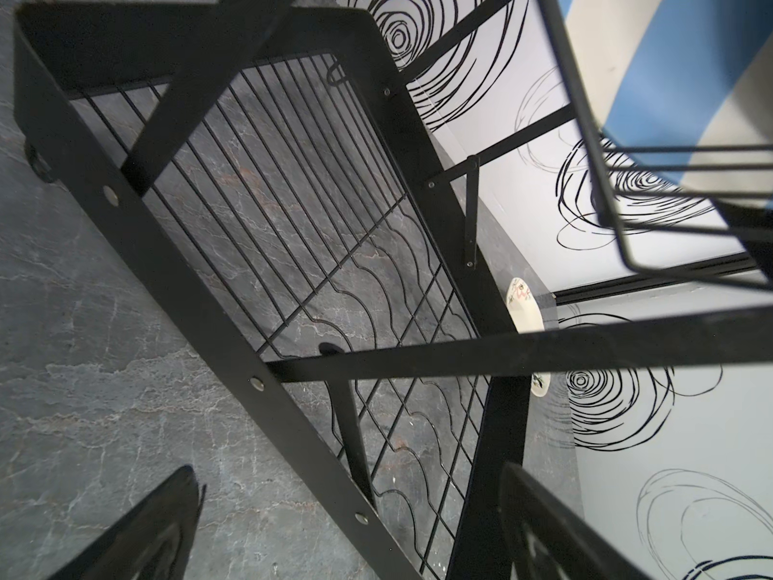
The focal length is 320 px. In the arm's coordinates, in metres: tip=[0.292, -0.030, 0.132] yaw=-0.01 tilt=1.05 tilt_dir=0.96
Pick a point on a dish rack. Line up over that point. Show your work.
Dish rack: pixel (279, 176)
Where the gripper would land: (186, 452)
Error right in the image ≈ 0.039 m
Error up in the image ≈ 0.186 m
Image right, in the arm's axes = (cos(yaw), sin(yaw)) = (cos(-0.01), sin(-0.01)) = (1.000, -0.010)
Image up, in the arm's axes = (-sin(yaw), cos(yaw)) = (0.010, 1.000)
Move = error right · image right + error up · image up = 0.039 · (1.000, -0.010) + 0.186 · (0.010, 1.000) = (0.041, 0.186) m
Target = tip + move = (0.292, -0.030) + (0.041, 0.186) = (0.333, 0.156) m
Distance to move = √(0.041² + 0.186²) = 0.190 m
Lined up already (within 0.02 m)? 0.190 ≥ 0.02, so no
